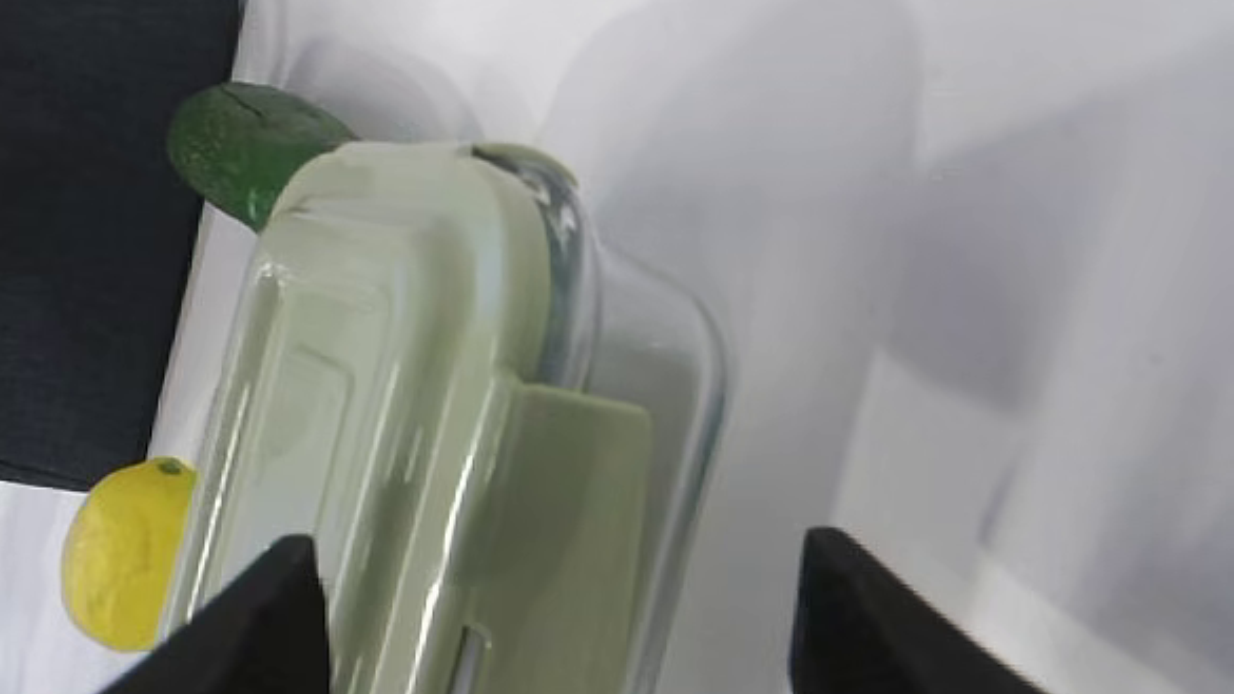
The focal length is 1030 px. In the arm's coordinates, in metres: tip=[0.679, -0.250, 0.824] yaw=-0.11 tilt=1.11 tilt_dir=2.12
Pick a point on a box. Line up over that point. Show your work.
Box: at (456, 551)
Where the gripper would land: (853, 637)
Gap right in the image: about -0.019 m
Gap up in the image: about 0.010 m
Image right, in the arm's axes = (cos(yaw), sin(yaw)) = (cos(-0.11), sin(-0.11)) = (0.994, -0.110)
Image up, in the arm's axes = (-sin(yaw), cos(yaw)) = (0.110, 0.994)
Move = gap right * image right + gap up * image up = -0.019 * (0.994, -0.110) + 0.010 * (0.110, 0.994) = (-0.018, 0.012) m
New position = tip + move = (0.679, -0.250) + (-0.018, 0.012) = (0.661, -0.238) m
Distance to move = sqrt((-0.018)^2 + 0.012^2) = 0.022 m
Lined up before moving (within 0.02 m)? 0.022 >= 0.02, so no
